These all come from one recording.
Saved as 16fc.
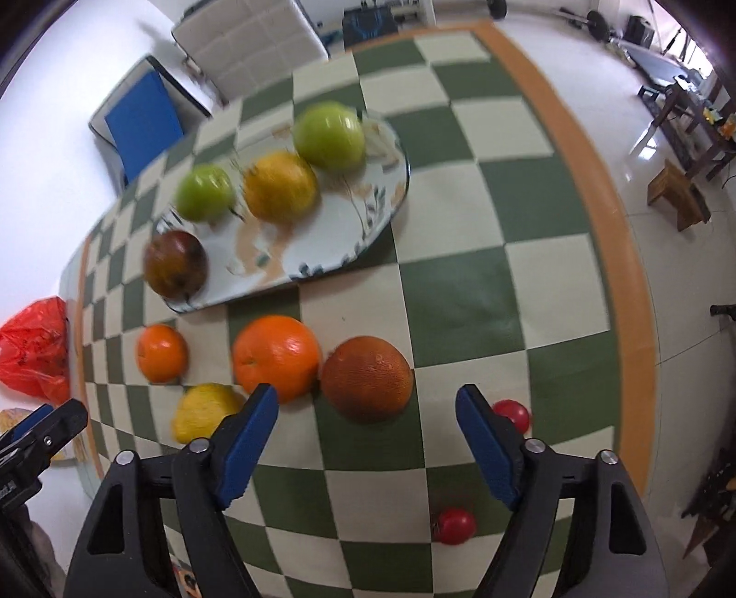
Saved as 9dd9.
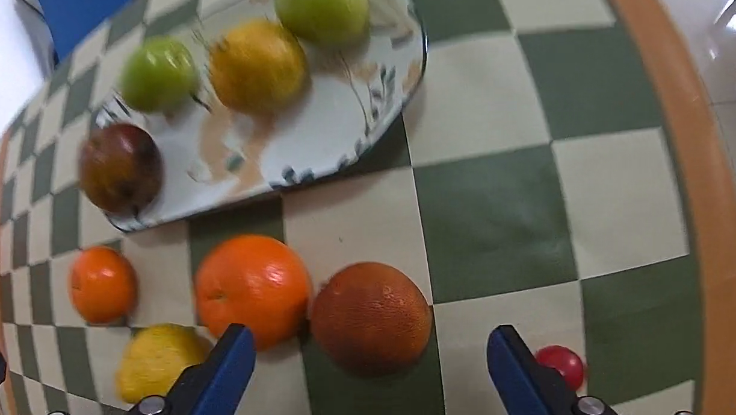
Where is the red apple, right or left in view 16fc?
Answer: Left
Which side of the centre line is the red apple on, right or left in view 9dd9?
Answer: Left
